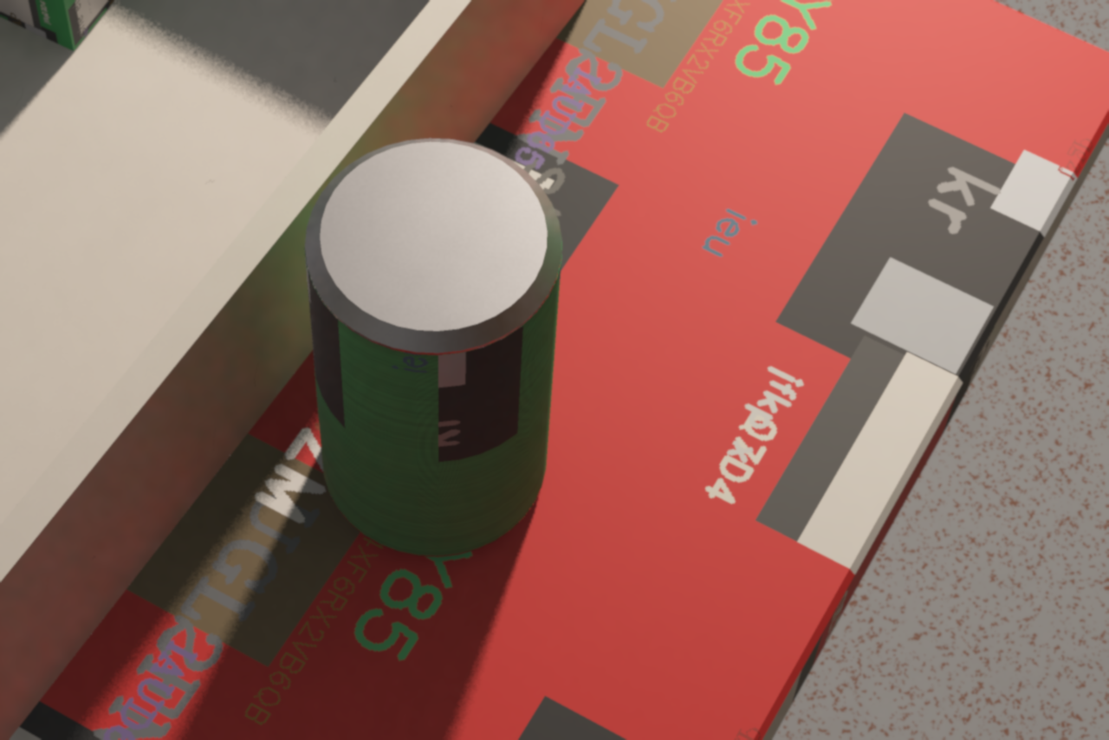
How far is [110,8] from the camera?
83.7 cm

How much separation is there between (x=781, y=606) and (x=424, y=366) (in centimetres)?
15.2

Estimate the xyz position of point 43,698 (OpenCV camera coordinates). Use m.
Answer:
(-0.143, 0.092, 0.716)

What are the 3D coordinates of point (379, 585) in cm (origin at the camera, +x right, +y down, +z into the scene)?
(-5.1, 6.2, 73.8)

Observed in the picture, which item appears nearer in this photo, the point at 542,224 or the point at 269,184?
the point at 542,224

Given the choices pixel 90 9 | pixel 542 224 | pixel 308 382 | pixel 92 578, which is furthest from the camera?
pixel 90 9

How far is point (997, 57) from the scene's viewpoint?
0.845m

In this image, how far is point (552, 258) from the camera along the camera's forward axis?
2.146 ft

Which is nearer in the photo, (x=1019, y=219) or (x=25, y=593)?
(x=25, y=593)

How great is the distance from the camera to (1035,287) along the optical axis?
1632mm

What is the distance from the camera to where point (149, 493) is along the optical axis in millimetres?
714

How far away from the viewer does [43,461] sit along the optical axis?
751 mm

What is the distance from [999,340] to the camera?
5.282ft

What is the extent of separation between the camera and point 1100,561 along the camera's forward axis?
1.533m

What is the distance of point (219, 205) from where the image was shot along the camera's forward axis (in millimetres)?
799

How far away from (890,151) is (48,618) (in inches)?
12.19

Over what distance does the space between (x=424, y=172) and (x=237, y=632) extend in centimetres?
15.2

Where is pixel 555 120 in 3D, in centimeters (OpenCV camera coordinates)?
(0.0, -8.0, 82.5)

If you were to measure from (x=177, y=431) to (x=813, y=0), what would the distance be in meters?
0.277

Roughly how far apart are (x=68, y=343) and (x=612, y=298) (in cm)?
16.6

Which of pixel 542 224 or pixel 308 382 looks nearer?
pixel 542 224

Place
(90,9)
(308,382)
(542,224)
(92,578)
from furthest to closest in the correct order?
(90,9) → (308,382) → (92,578) → (542,224)
